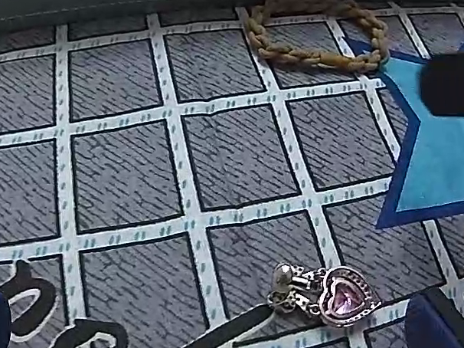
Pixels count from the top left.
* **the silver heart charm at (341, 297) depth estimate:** 5.1 in
